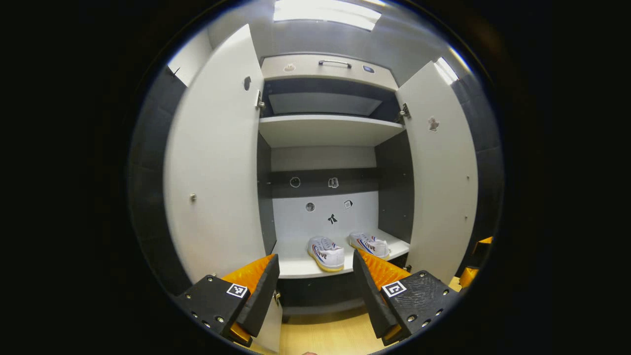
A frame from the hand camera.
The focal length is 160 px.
the surface at (195, 194) camera depth - 144 mm
viewer distance to the surface at (301, 157) - 611 mm
the surface at (310, 159)–the surface at (212, 244) distance - 511 mm
the surface at (212, 244) distance from viewpoint - 161 mm
the surface at (194, 121) depth (from camera) - 131 mm
the surface at (234, 227) → the surface at (194, 121) length - 203 mm
the surface at (234, 227)/the surface at (295, 234) closer to camera - The surface at (234, 227)
viewer distance to the surface at (310, 159) - 619 mm
